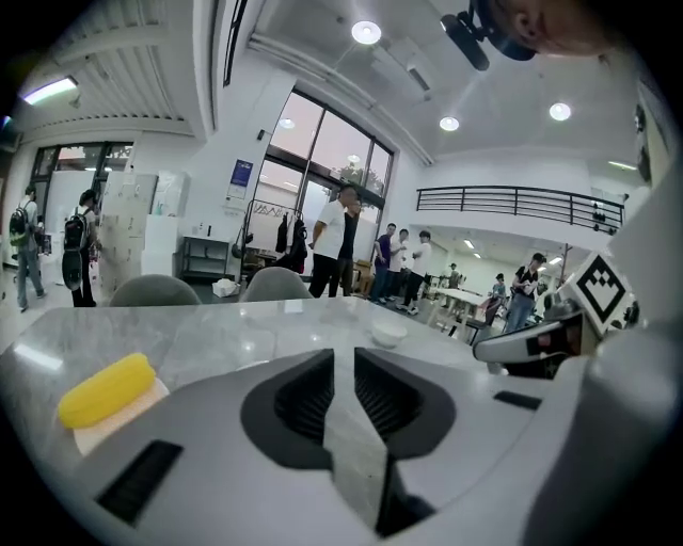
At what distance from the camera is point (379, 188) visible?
4611mm

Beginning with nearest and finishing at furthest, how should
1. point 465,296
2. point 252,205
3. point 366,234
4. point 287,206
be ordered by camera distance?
point 465,296 < point 252,205 < point 287,206 < point 366,234

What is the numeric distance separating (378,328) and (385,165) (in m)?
5.648

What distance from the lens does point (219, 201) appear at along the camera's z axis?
214.9 cm

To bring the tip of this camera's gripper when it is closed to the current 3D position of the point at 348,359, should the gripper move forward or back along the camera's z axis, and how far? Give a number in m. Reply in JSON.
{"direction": "forward", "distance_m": 0.219}

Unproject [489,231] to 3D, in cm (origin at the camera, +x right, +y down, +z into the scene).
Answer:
(399.3, -106.2, 340.4)

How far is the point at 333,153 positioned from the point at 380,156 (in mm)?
1808

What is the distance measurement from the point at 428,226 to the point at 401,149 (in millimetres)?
2697

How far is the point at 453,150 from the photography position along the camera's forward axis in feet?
12.759

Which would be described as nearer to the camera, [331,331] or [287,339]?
[287,339]

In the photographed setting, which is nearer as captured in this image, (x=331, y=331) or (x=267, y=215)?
(x=331, y=331)

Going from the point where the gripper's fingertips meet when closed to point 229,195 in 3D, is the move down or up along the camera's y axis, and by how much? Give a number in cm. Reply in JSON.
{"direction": "up", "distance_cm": 132.0}

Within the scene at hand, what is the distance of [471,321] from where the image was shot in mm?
1742

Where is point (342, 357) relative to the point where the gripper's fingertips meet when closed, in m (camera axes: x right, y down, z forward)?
(-0.008, 0.141, 0.223)

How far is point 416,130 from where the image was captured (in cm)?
369.3

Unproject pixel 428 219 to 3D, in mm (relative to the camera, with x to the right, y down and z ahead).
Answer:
(2863, -1726, 4836)

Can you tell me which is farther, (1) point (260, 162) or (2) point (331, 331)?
(1) point (260, 162)

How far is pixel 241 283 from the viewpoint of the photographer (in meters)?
2.516

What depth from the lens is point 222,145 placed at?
1.916m

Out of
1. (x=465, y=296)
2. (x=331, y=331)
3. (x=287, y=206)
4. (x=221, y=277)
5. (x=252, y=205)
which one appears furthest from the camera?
(x=287, y=206)

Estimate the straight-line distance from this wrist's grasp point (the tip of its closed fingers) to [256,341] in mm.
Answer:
298

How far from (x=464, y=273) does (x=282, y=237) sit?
22.686 feet

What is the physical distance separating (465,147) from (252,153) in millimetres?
5843

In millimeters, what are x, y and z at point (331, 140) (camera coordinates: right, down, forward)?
(-270, -3255, 3341)

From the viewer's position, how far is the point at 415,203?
522.5 centimetres

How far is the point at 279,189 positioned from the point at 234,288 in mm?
2153

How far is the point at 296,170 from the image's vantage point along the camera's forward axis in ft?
10.042
